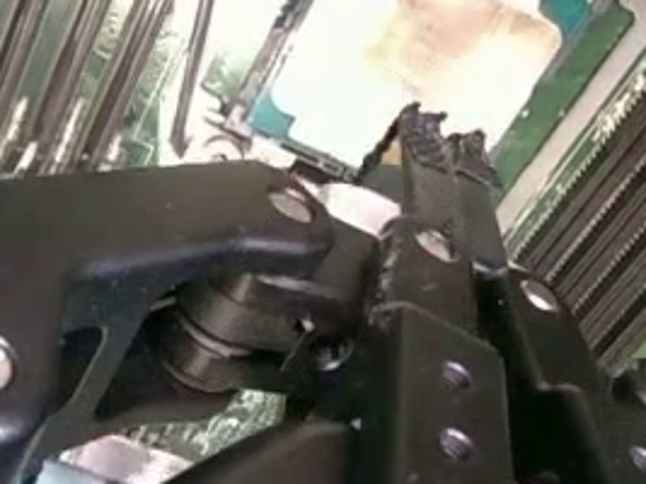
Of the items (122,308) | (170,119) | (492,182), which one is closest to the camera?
(122,308)

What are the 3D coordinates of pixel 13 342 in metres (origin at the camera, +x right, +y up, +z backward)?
(-0.024, -0.008, -0.074)

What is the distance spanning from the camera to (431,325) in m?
0.099

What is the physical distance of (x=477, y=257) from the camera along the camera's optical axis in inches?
5.21

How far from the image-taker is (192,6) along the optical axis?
17.6cm

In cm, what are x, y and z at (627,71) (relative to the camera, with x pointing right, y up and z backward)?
(5.8, 3.2, -18.0)

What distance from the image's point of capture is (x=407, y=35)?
171mm

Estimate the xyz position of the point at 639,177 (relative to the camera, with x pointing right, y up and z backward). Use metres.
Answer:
(0.065, 0.013, -0.194)

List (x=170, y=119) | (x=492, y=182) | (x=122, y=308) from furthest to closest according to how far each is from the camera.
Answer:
(x=170, y=119) → (x=492, y=182) → (x=122, y=308)

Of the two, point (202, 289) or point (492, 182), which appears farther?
point (492, 182)

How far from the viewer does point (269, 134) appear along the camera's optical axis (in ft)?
0.614

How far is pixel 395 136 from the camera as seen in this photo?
15.8 centimetres

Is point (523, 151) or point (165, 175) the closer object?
point (165, 175)

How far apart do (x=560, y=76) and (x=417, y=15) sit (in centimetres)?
3.2

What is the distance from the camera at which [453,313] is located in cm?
11.1

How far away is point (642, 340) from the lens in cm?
21.8

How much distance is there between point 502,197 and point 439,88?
32mm

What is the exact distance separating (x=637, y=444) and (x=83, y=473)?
184 millimetres

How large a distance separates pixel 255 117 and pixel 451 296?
82mm

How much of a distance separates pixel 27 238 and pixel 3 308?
1.1 centimetres

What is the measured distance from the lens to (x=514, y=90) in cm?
17.6

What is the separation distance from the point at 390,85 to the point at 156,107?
0.046m
